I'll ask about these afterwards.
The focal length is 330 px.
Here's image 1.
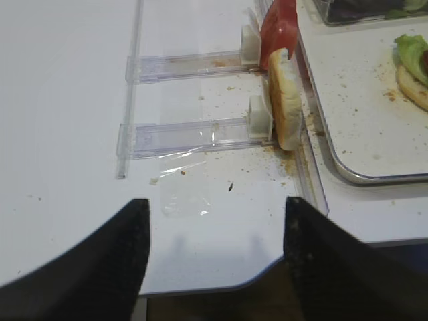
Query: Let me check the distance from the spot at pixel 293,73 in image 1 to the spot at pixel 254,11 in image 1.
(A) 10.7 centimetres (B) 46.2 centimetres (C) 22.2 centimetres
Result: C
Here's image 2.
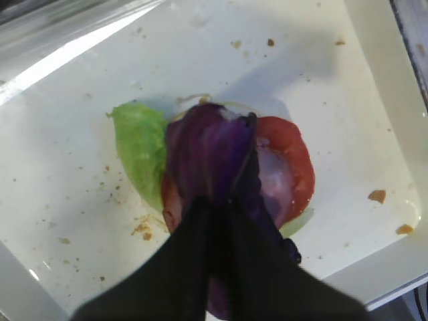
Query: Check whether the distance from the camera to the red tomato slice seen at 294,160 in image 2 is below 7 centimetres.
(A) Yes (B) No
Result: B
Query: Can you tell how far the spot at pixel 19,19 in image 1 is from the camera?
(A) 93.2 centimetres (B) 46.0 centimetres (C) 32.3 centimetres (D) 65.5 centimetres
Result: B
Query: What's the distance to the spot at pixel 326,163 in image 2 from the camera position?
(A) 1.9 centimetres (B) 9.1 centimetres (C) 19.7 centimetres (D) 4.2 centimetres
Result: C
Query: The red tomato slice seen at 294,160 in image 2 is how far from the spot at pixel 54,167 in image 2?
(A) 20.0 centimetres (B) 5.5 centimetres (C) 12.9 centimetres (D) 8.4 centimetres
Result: C
